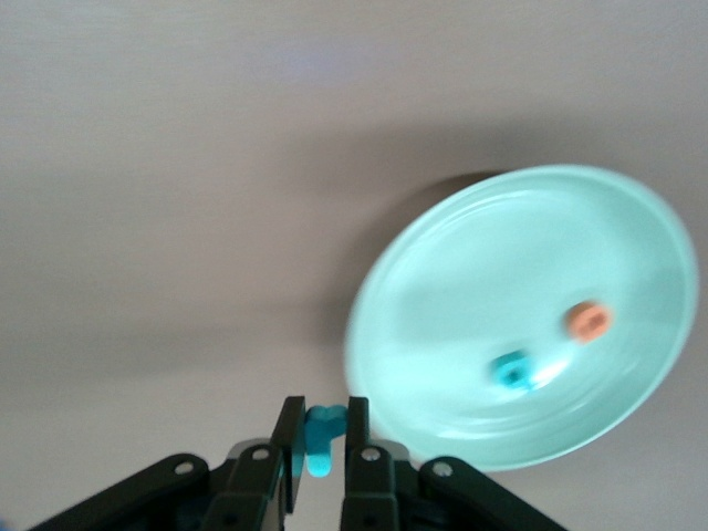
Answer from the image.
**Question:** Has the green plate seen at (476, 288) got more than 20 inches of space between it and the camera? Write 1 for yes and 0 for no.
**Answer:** 0

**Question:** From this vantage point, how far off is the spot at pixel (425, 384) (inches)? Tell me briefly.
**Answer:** The distance between the lens and the spot at pixel (425, 384) is 11 inches.

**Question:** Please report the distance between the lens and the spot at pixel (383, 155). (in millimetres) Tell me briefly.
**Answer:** The depth of the spot at pixel (383, 155) is 220 millimetres.

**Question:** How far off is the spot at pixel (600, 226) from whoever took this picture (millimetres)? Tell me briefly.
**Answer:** The spot at pixel (600, 226) lies at roughly 239 millimetres from the camera.

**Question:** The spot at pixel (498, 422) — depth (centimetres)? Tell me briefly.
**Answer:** The range from the camera to the spot at pixel (498, 422) is 29 centimetres.

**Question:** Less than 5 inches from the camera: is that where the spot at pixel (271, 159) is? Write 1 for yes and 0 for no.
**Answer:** 0

